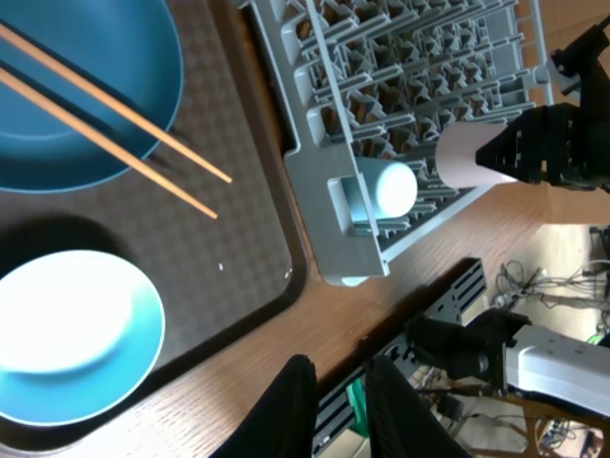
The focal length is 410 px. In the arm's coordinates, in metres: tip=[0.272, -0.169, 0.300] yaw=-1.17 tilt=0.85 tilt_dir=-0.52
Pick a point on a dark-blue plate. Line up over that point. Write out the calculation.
Dark-blue plate: at (0, 145)
Spot straight below the gripper: (77, 275)
Gap right in the image ≈ -0.047 m
Gap up in the image ≈ 0.094 m
Image right, in the arm's axes = (cos(yaw), sin(yaw)) = (cos(-1.17), sin(-1.17)) = (0.390, -0.921)
Image up, in the arm's axes = (-sin(yaw), cos(yaw)) = (0.921, 0.390)
Move = gap right × image right + gap up × image up = -0.047 × (0.390, -0.921) + 0.094 × (0.921, 0.390) = (0.068, 0.080) m
New position = tip + move = (0.272, -0.169) + (0.068, 0.080) = (0.340, -0.089) m
Length of the move = √(0.068² + 0.080²) = 0.105 m
Lined up to begin with (within 0.02 m)? 0.105 ≥ 0.02, so no
